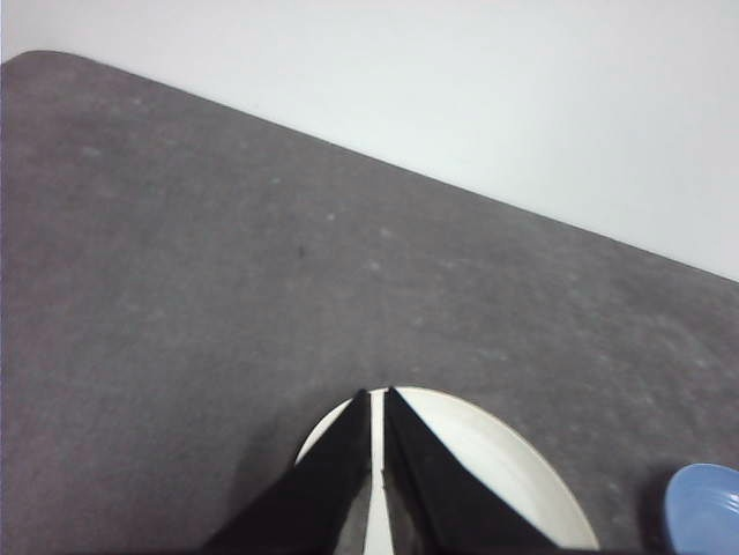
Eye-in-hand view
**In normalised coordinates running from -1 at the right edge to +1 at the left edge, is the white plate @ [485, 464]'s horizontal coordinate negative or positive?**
negative

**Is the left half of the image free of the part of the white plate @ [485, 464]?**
yes

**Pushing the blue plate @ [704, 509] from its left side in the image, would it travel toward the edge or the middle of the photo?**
the edge

